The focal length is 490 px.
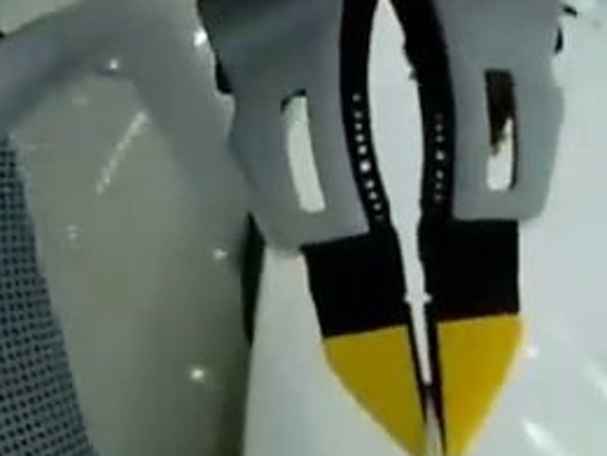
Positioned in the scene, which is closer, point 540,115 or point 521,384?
point 540,115

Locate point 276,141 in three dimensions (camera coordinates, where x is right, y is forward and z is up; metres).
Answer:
(-0.006, 0.110, 0.019)

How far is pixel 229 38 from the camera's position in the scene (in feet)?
0.344

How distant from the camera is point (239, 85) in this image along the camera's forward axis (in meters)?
0.108

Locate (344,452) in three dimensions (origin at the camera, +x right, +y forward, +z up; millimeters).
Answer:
(14, 199, -96)

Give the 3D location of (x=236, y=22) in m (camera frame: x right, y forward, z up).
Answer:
(-0.017, 0.103, 0.045)

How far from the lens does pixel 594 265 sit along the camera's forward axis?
11.85 inches

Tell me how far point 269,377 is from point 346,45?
164mm

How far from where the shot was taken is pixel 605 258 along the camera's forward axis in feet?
1.012

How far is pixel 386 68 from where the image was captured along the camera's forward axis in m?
0.500

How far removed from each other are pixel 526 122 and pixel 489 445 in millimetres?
166

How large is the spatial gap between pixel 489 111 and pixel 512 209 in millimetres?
23

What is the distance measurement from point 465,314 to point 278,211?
1.96 inches

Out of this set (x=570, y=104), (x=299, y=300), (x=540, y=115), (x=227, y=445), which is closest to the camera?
(x=540, y=115)

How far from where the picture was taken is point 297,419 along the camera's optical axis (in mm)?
209

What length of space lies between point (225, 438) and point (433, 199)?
157 millimetres

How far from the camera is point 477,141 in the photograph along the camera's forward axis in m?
0.101

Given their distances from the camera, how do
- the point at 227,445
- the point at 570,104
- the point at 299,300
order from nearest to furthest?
the point at 227,445, the point at 299,300, the point at 570,104

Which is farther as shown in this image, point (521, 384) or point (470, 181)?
point (521, 384)

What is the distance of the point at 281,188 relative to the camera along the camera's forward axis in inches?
4.48

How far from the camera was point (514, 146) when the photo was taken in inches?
3.92

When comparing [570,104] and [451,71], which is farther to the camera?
[570,104]
